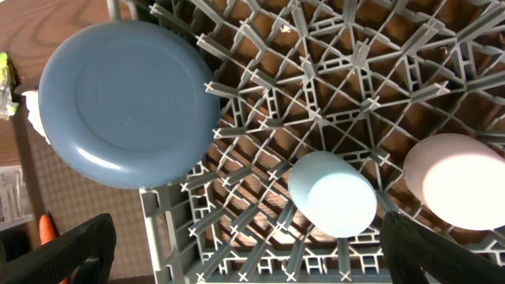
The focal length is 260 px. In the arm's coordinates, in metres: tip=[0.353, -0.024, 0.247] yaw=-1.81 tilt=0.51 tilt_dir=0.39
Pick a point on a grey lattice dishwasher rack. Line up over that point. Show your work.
Grey lattice dishwasher rack: at (195, 205)
Going straight down, the gripper lands at: (302, 173)
Error right in the image ≈ -0.166 m
Error up in the image ≈ -0.070 m
Image right, in the arm's axes = (cos(yaw), sin(yaw)) = (cos(-1.81), sin(-1.81)) = (-0.237, -0.972)
Image up, in the arm's axes = (-sin(yaw), cos(yaw)) = (0.972, -0.237)
Move = error right * image right + error up * image up = -0.166 * (-0.237, -0.972) + (-0.070) * (0.972, -0.237) = (-0.029, 0.178) m
New position = tip + move = (0.353, -0.024) + (-0.029, 0.178) = (0.324, 0.154) m
Distance to move = sqrt((-0.029)^2 + 0.178^2) = 0.180 m
Already lined up (within 0.02 m)? 0.180 >= 0.02, so no
